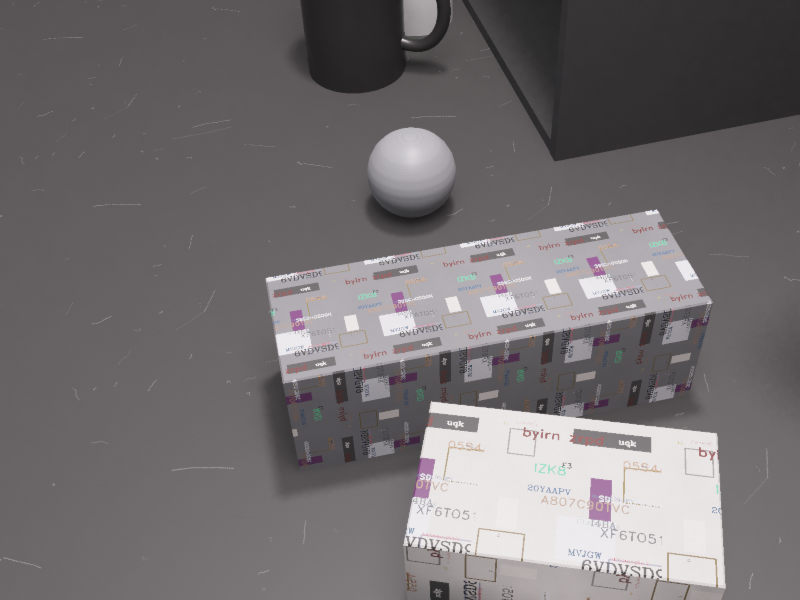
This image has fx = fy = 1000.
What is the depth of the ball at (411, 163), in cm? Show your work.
Real size ≈ 5.4 cm
Endpoints: (411, 128), (411, 216)
Size in pixels = 216 − 128 = 88 px
Depth = focal length × real size ÷ size in pixels = 1000 × 5.4 ÷ 88 = 61.4 cm
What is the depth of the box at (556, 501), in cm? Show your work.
Real size ≈ 13.0 cm
Endpoints: (412, 501), (720, 501)
Size in pixels = 720 − 412 = 308 px
Depth = focal length × real size ÷ size in pixels = 1000 × 13.0 ÷ 308 = 42.2 cm
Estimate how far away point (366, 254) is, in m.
0.63
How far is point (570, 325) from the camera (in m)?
0.48
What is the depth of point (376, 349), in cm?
47.5
